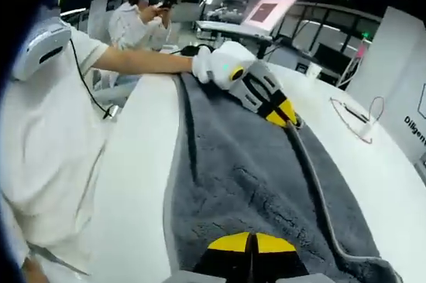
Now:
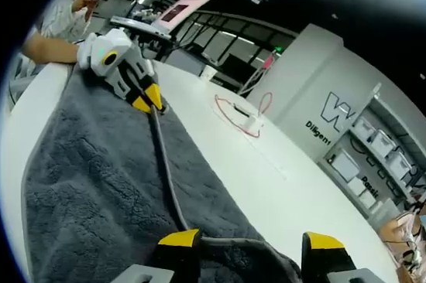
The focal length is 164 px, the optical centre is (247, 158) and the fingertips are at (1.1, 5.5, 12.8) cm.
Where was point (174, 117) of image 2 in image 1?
[310, 132]
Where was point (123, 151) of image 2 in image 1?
[277, 176]
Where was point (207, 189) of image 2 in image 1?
[348, 211]
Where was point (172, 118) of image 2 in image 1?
[309, 134]
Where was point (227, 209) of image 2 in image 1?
[361, 228]
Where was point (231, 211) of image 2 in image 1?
[363, 230]
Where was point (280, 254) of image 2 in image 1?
[395, 270]
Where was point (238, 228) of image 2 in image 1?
[367, 245]
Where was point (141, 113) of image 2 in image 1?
[277, 128]
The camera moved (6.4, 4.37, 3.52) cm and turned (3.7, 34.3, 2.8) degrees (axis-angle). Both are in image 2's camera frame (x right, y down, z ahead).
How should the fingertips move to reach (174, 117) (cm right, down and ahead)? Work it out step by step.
In image 1: (310, 132)
Lens distortion: too large to triangulate
Depth by eye ≈ 27.4 cm
Right of the camera ≈ -13.3 cm
Down from the camera ≈ -7.7 cm
From the fingertips = (right, down, depth) − fingertips = (-13.3, -7.7, 27.4) − (1.1, 5.5, 12.8) = (-14.4, -13.2, 14.6) cm
Would the fingertips close on that exact spot? no
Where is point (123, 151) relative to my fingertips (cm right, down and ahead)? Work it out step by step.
In image 1: (277, 176)
Lens distortion: too large to triangulate
Depth by eye ≈ 14.9 cm
Right of the camera ≈ -14.2 cm
Down from the camera ≈ -0.8 cm
From the fingertips = (right, down, depth) − fingertips = (-14.2, -0.8, 14.9) − (1.1, 5.5, 12.8) = (-15.3, -6.3, 2.1) cm
Would the fingertips close on that exact spot? no
